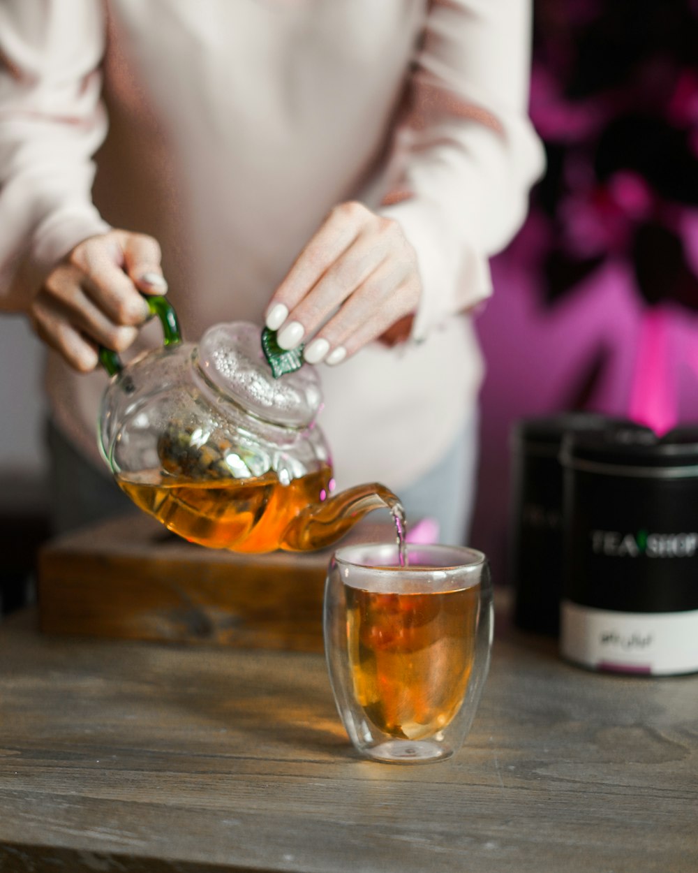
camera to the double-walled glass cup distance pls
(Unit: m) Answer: 0.812
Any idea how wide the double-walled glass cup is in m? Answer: 0.086
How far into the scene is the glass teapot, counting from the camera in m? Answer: 0.824
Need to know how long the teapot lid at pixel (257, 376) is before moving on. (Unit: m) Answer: 0.073
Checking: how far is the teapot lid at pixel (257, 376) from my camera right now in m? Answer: 0.839
